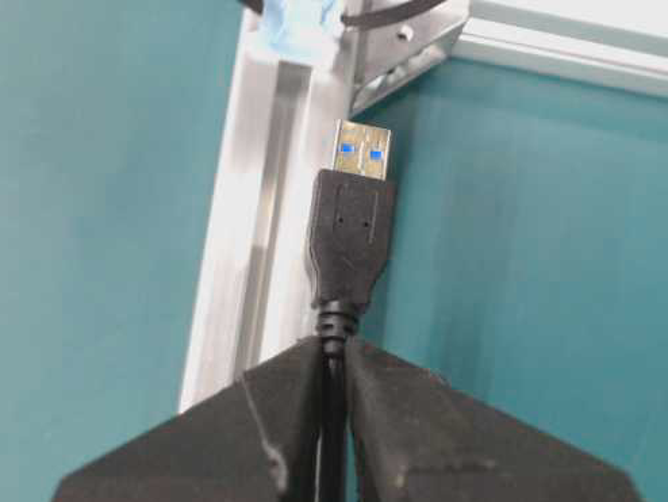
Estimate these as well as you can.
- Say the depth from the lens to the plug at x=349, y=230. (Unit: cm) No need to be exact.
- 16 centimeters
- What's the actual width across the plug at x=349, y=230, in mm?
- 15 millimeters
